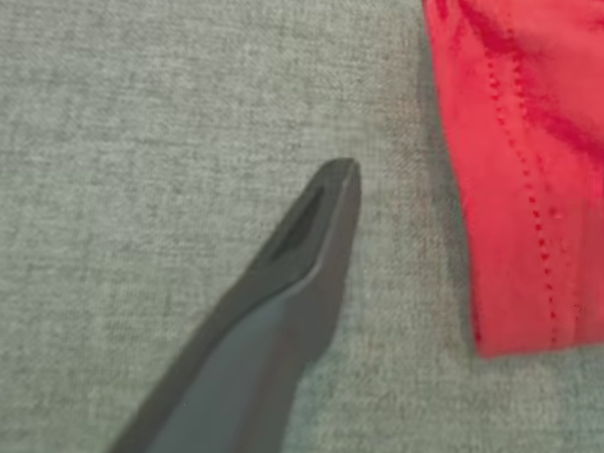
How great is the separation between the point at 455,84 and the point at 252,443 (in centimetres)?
7.6

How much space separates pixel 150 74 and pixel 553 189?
8.3 cm

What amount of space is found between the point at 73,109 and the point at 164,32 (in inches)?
0.91

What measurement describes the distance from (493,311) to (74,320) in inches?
2.82

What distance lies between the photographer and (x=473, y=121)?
0.384 ft

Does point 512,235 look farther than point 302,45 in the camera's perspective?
No

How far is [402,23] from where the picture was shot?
135 mm

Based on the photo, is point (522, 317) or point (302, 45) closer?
point (522, 317)

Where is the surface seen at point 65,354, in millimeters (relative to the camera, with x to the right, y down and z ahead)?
(-37, 20, 117)

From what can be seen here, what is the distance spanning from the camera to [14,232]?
123 millimetres

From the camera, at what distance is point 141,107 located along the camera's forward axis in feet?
0.424

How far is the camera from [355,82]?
0.131 m

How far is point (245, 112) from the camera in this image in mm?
129

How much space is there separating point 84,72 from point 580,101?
0.321 feet

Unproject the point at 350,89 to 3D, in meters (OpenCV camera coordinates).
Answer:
(0.010, -0.029, 0.130)

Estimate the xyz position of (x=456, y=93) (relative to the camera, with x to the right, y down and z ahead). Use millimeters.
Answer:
(30, -26, 118)

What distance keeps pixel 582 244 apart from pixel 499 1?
52 millimetres

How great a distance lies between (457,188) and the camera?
11.5 cm

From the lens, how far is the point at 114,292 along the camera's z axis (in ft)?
0.392

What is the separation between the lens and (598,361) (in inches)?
4.48
